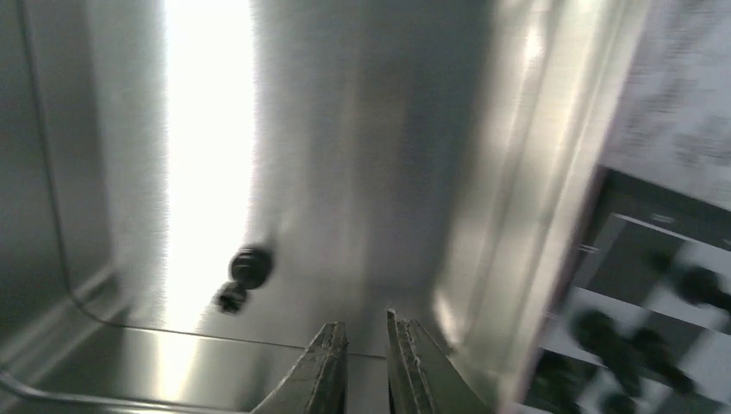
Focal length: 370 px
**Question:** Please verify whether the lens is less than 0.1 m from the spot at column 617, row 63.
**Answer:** No.

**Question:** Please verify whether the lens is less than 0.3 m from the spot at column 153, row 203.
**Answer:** Yes.

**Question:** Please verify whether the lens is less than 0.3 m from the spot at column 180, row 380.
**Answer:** Yes.

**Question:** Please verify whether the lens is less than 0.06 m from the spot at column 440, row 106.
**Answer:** No.

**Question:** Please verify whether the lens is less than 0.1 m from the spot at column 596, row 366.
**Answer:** No.

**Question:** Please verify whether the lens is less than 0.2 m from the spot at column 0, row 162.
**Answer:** Yes.

